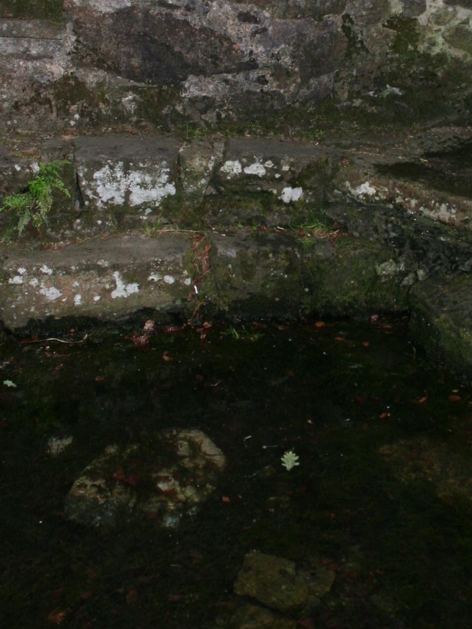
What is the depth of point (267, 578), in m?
2.918
